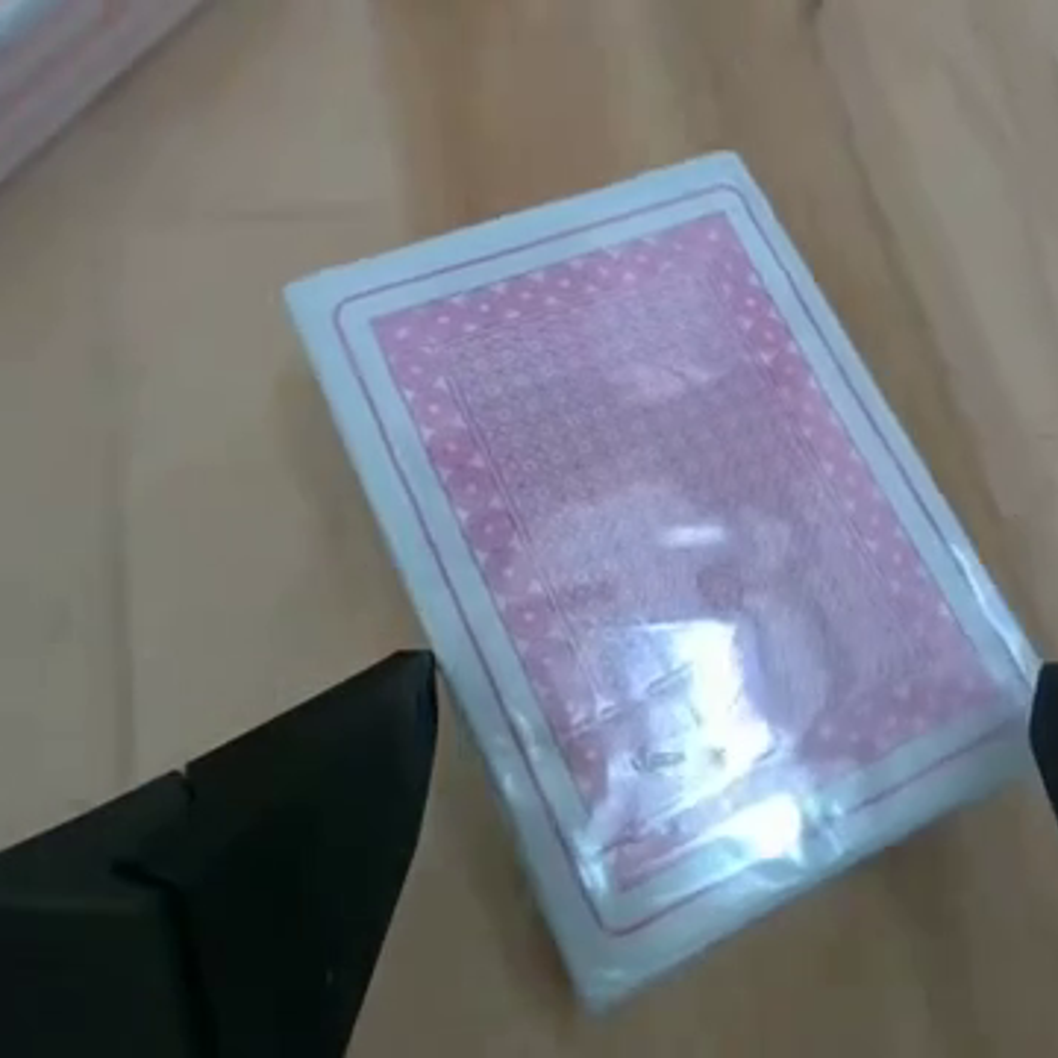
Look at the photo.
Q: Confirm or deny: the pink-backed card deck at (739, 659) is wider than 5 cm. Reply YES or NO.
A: YES.
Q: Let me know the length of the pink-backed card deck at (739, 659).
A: 9.0 cm.
